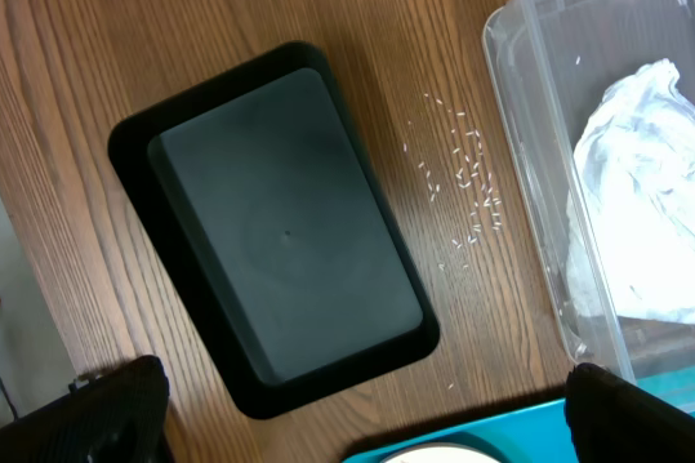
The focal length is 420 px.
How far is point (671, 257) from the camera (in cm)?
33.4
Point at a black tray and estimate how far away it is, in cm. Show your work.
Pixel: (240, 160)
Opposite edges: (205, 81), (342, 389)
Apparent size = √((342 − 205)² + (389 − 81)²) = 337 px
Real size ≈ 28.6 cm
Distance = focal length × real size ÷ apparent size = 420 × 28.6 ÷ 337 = 35.6 cm
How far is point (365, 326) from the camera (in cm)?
38.5
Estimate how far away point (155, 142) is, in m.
0.362
